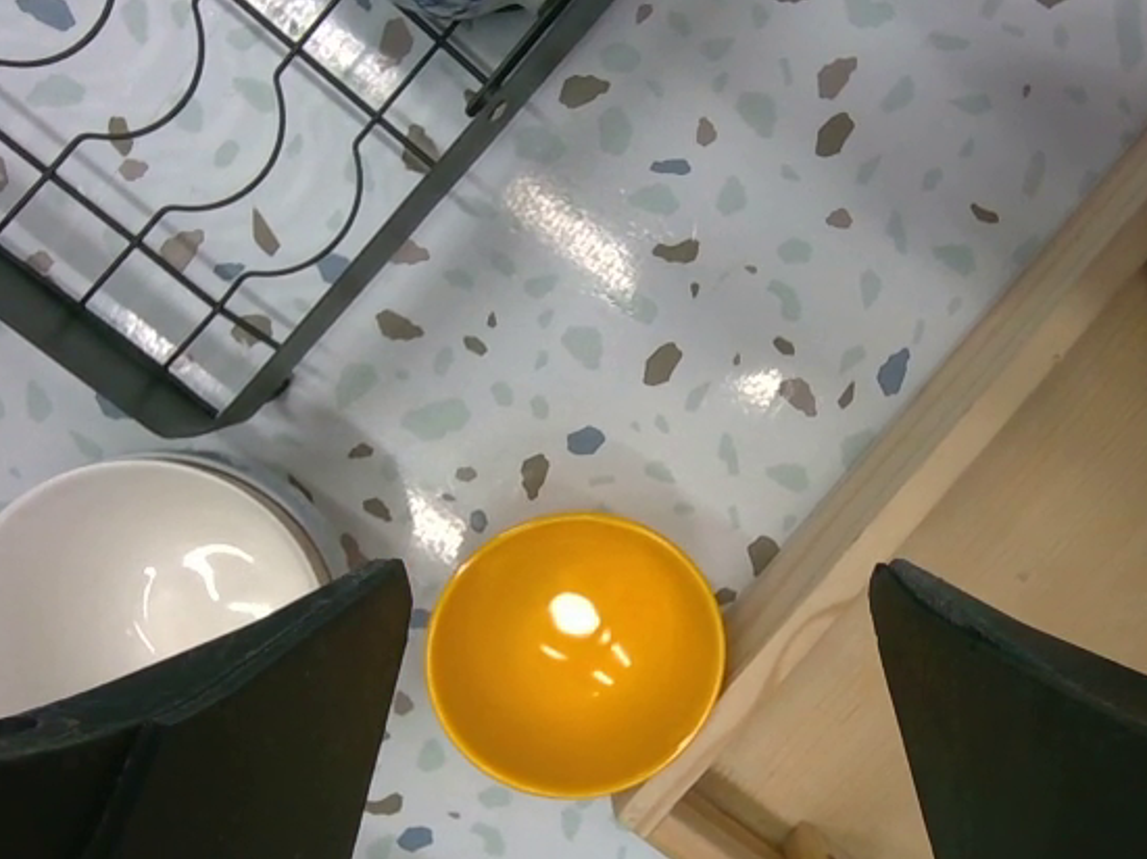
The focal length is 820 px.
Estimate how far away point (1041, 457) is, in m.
0.369
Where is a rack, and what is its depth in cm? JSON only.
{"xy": [111, 274], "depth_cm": 31.0}
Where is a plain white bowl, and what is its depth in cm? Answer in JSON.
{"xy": [124, 561], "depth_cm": 29.4}
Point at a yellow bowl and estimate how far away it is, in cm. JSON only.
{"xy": [574, 634], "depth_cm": 33.8}
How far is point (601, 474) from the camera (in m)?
0.352
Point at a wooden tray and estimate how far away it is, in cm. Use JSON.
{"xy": [1047, 420], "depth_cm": 36.7}
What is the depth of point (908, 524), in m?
0.316
